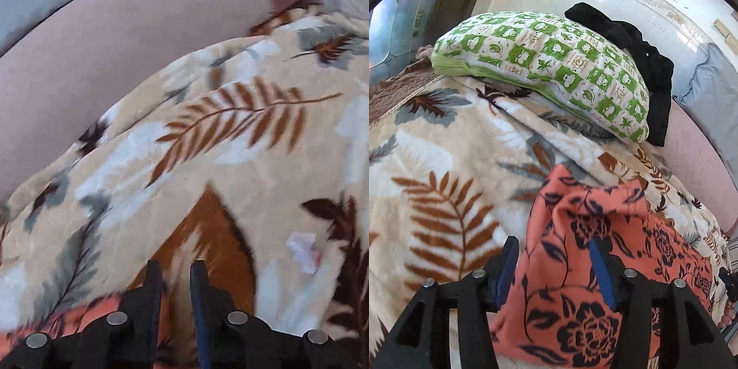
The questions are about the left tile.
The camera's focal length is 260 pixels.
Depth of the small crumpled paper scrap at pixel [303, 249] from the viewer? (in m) Roughly 0.157 m from the viewpoint.
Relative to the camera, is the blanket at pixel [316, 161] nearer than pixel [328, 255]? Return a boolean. false
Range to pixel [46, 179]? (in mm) Looks like 337 mm.
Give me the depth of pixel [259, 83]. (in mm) About 270 mm.
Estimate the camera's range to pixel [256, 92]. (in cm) It's 26.3 cm away.
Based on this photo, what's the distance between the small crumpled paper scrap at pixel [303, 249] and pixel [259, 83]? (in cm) Best guess: 19.1 cm.
